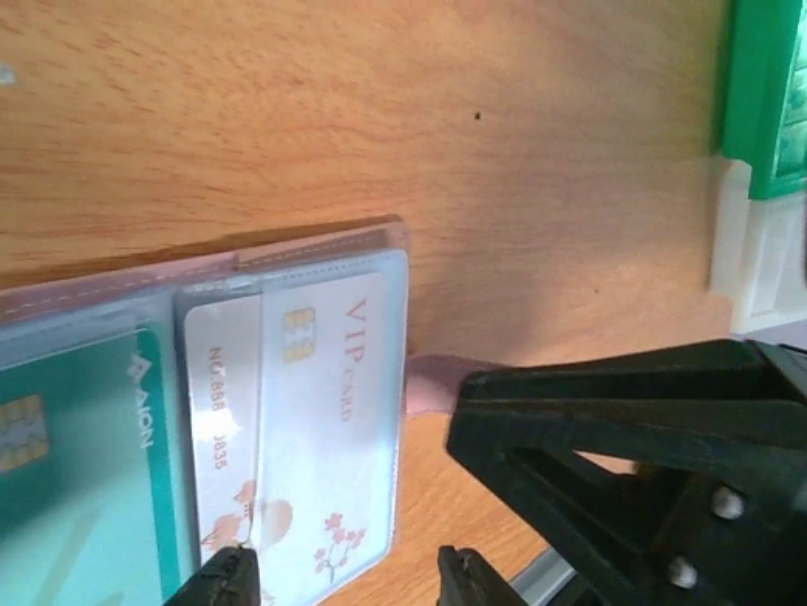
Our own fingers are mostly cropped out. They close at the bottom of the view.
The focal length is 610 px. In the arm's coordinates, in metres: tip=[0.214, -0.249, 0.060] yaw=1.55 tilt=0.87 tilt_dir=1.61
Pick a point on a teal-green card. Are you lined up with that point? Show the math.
Teal-green card: at (25, 534)
Where the gripper would land if lowered vertically: (193, 482)
Error right in the image: about -0.031 m
Error up in the image: about 0.005 m, ignoring height (the point only appears below the landing spot because of the viewpoint)
Image right, in the arm's axes = (cos(yaw), sin(yaw)) = (cos(1.55), sin(1.55)) = (0.021, 1.000)
Image up, in the arm's axes = (-sin(yaw), cos(yaw)) = (-1.000, 0.021)
Move = error right * image right + error up * image up = -0.031 * (0.021, 1.000) + 0.005 * (-1.000, 0.021) = (-0.006, -0.031) m
New position = tip + move = (0.214, -0.249) + (-0.006, -0.031) = (0.208, -0.280) m
Distance to move = sqrt((-0.006)^2 + (-0.031)^2) = 0.032 m
Lined up (within 0.02 m)? 0.032 >= 0.02, so no
